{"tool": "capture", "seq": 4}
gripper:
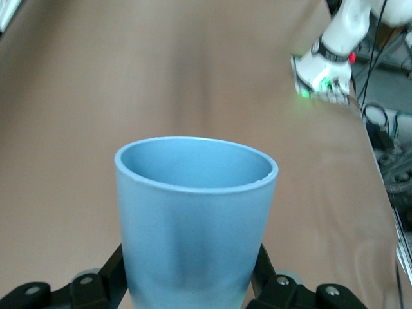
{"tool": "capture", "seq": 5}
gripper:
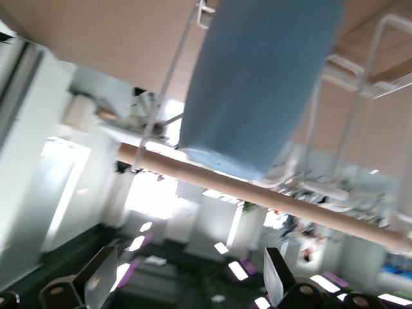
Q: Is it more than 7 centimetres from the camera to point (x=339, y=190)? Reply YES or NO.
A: YES.
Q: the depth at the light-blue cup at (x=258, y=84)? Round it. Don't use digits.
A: Twelve centimetres.
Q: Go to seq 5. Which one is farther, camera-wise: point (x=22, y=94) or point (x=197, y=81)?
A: Point (x=22, y=94).
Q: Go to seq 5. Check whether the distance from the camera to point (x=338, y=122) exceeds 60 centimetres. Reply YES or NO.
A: NO.
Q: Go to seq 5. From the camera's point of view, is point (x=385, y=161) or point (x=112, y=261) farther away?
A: Point (x=385, y=161).
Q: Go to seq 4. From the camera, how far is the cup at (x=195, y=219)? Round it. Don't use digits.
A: Nine centimetres.
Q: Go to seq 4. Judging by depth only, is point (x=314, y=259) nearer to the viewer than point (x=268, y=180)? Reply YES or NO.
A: NO.
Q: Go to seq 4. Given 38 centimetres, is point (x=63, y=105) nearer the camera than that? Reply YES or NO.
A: NO.
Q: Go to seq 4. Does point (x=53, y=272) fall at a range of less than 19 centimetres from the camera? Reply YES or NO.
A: NO.
